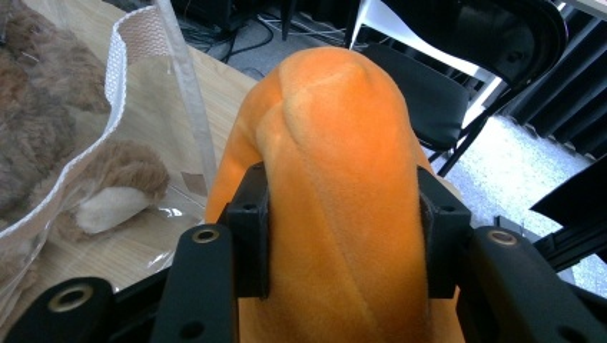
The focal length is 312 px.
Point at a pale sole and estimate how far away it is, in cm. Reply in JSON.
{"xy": [117, 196], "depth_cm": 21.4}
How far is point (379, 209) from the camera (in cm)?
7.6
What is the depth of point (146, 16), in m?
0.14
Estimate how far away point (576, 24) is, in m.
1.41
